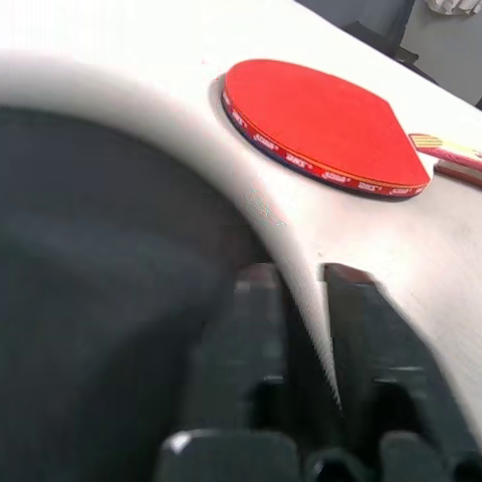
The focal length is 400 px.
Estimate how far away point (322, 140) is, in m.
0.29
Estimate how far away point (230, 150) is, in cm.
26.9
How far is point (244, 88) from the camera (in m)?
0.30
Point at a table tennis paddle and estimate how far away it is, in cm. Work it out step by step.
Position in the image: (315, 126)
Endpoints: (222, 88), (421, 163)
Size in the image = √((421 - 222)² + (163 - 88)²) = 213 px
Physical size ≈ 17.3 cm
Distance from the camera = focal length × physical size / size in the image = 400 × 17.3 / 213 = 32.5 cm
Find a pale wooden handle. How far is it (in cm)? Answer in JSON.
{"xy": [468, 164], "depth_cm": 35.6}
